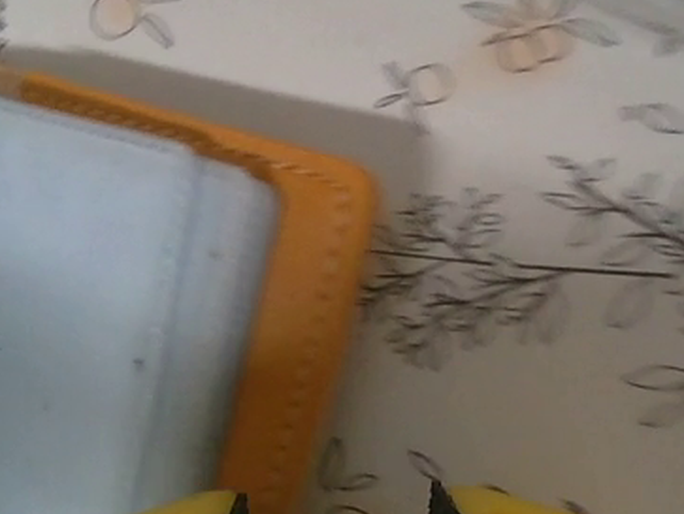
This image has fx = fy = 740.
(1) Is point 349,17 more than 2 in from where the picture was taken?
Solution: yes
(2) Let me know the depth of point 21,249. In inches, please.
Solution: 4.0
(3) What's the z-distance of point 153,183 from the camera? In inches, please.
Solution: 3.7
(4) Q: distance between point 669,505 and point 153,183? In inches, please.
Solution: 3.0
